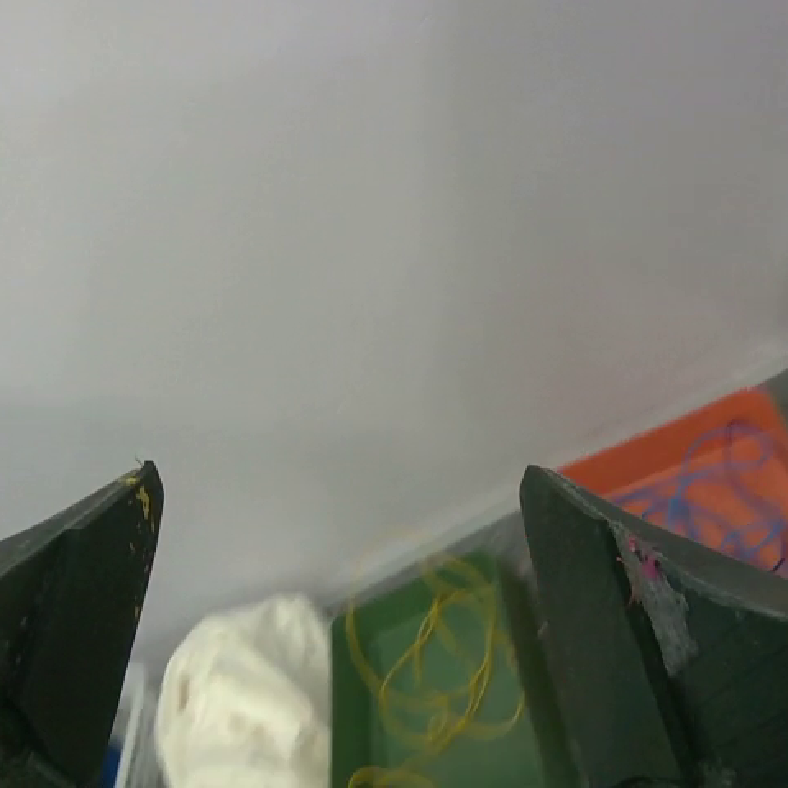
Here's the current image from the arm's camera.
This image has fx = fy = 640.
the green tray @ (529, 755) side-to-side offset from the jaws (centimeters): 14 right
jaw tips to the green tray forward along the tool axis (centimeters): 2
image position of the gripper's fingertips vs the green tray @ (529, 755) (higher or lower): higher
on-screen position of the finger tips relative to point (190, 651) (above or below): above
